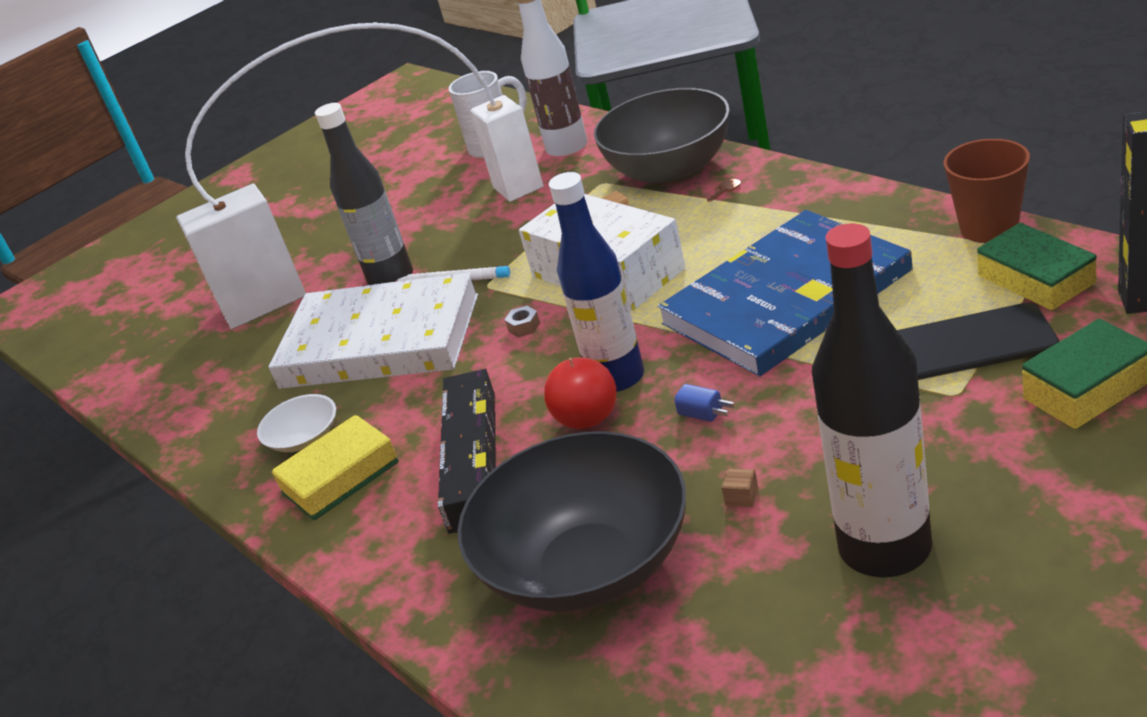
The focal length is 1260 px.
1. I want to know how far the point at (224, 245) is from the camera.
~4.9 feet
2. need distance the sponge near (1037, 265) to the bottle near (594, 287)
~1.4 feet
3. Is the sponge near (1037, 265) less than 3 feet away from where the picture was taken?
Nope
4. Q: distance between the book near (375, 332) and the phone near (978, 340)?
~2.1 feet
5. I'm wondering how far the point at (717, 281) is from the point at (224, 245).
~1.9 feet
